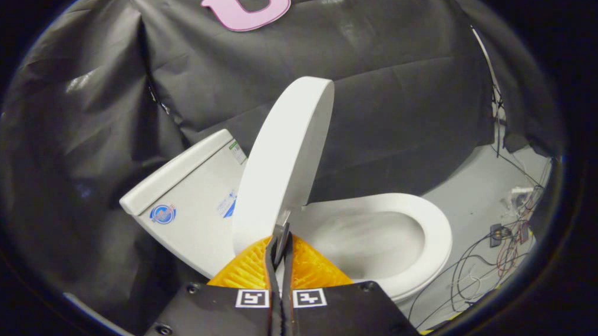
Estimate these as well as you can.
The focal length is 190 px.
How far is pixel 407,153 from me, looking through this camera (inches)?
24.1

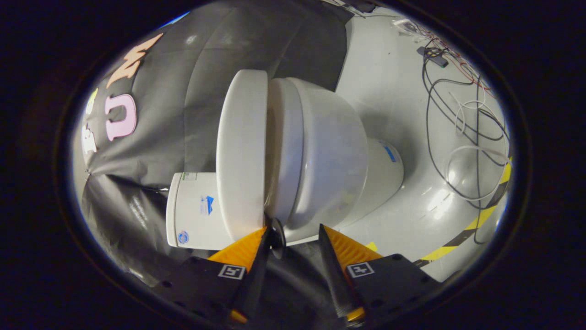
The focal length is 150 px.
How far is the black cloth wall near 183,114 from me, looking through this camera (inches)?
16.7

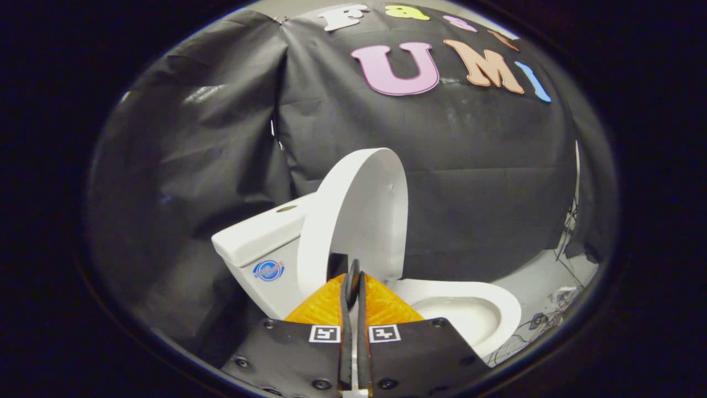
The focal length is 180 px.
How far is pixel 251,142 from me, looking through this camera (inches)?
16.8

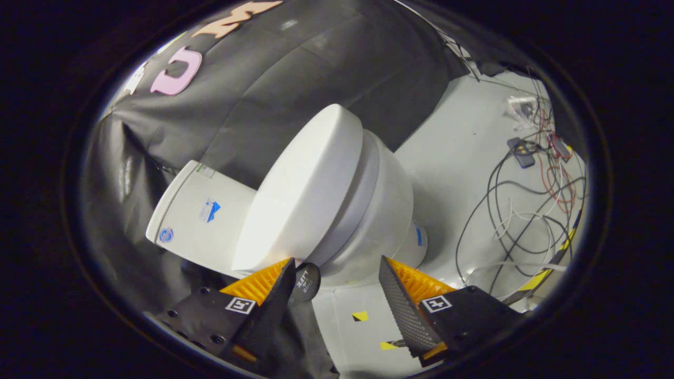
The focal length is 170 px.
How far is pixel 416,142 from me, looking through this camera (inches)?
24.5

